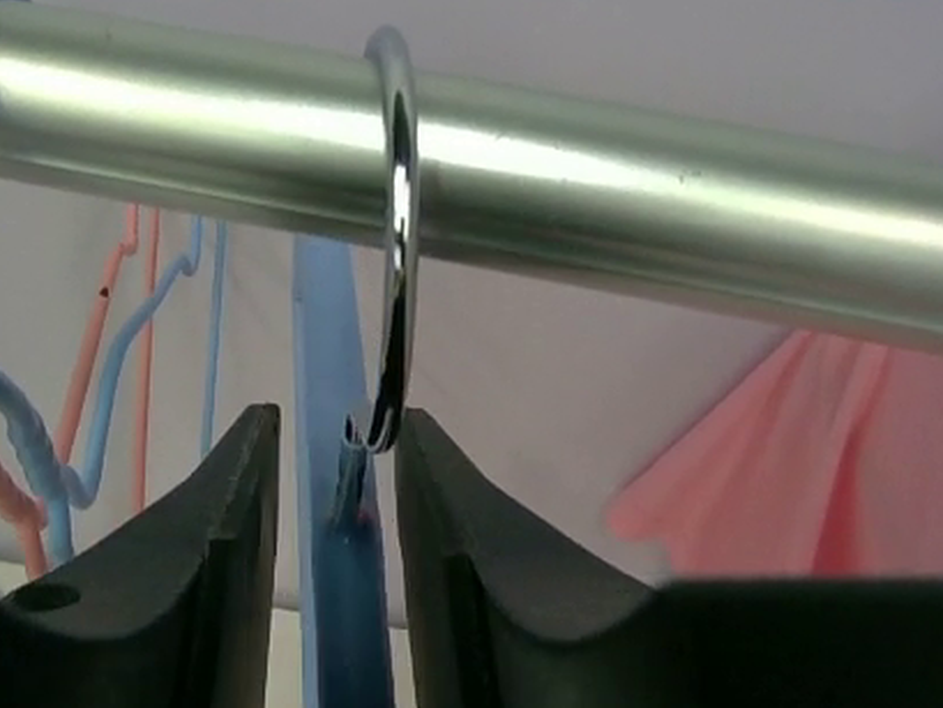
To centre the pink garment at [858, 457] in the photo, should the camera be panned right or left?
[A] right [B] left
A
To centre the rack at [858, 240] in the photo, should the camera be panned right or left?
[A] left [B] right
B
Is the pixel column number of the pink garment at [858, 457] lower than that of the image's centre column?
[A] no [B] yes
A
